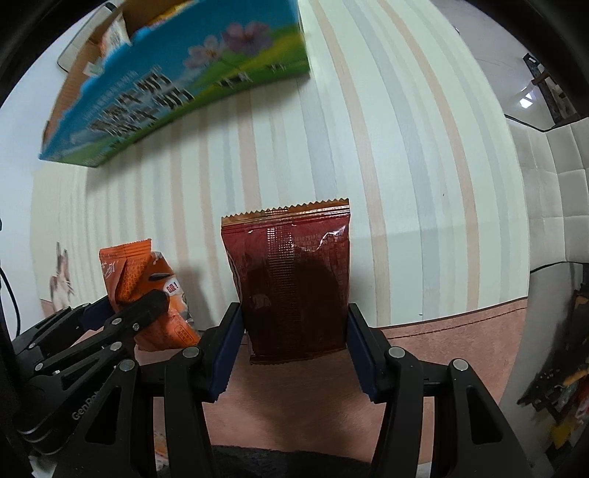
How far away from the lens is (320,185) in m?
0.169

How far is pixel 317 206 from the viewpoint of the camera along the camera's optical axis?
3.96 inches

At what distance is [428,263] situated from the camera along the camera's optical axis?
0.153m

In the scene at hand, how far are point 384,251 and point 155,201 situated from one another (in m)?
0.227

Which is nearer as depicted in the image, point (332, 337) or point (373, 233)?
point (332, 337)

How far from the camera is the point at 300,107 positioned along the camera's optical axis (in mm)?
167

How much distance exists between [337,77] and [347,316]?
0.192 meters

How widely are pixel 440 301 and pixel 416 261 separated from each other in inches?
1.62

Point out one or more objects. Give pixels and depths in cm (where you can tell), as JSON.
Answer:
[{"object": "orange packet", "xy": [147, 287]}, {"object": "dark red snack packet", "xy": [294, 278], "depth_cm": 10.5}]

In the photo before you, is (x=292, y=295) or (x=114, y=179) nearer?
(x=292, y=295)

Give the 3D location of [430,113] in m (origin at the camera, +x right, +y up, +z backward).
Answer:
(0.118, 0.114, -0.142)

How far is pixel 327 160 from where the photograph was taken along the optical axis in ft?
0.546

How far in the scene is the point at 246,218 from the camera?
0.336 feet

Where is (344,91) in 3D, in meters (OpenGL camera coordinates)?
(0.045, 0.134, -0.158)

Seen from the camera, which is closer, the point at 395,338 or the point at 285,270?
the point at 285,270

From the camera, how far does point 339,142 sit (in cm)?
16.3

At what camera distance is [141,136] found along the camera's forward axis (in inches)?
8.39

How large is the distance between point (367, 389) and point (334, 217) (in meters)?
0.073
